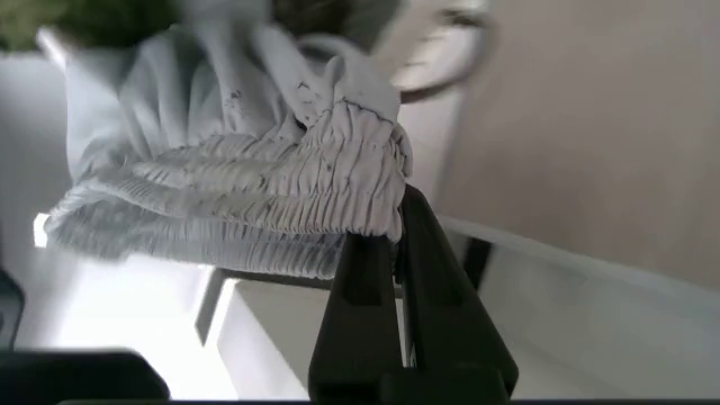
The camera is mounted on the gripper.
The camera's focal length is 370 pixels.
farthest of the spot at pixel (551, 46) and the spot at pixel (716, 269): the spot at pixel (551, 46)
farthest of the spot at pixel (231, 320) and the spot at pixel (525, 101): the spot at pixel (525, 101)
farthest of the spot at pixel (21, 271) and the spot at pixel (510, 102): the spot at pixel (510, 102)
